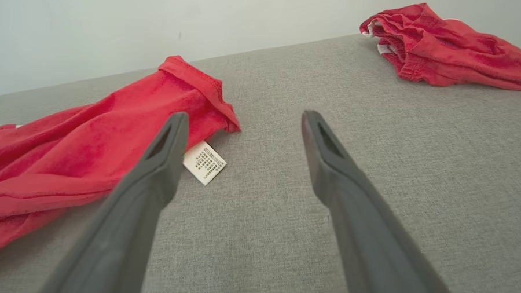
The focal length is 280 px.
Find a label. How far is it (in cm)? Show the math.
Pixel: (204, 163)
Opposite edges: (191, 173), (214, 150)
Size in pixels = √((214 - 191)² + (173 - 150)²) = 33 px
Actual size ≈ 2.7 cm
Depth = focal length · actual size / size in pixels = 280 · 2.7 / 33 = 22.9 cm
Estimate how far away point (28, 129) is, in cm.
24.8
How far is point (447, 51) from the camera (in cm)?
27.8
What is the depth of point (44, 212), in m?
0.201
